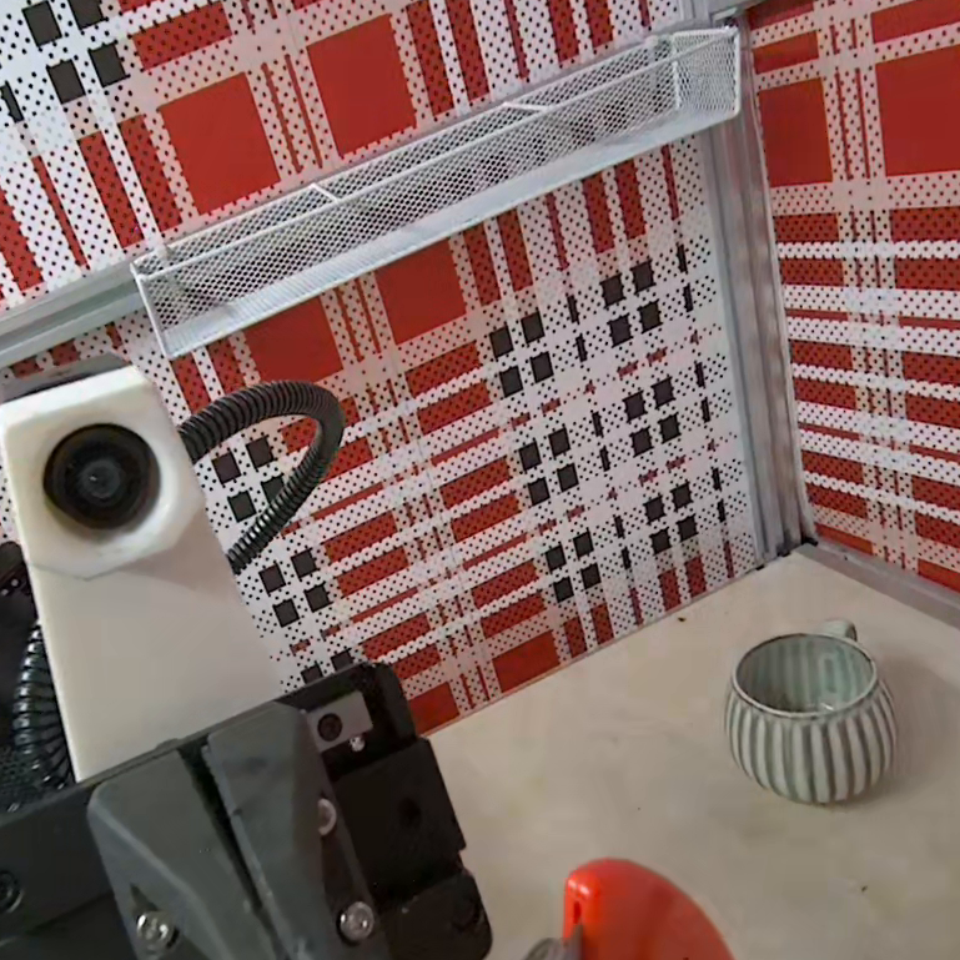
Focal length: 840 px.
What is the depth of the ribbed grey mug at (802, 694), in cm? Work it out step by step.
Actual size ≈ 10.8 cm
Opposite edges: (786, 635), (832, 801)
Size in the image = √((832 - 786)² + (801 - 635)²) = 172 px
Depth = focal length × actual size / size in the image = 840 × 10.8 / 172 = 52.7 cm
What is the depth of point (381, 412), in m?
0.722
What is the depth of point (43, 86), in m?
0.576
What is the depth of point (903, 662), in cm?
63.6
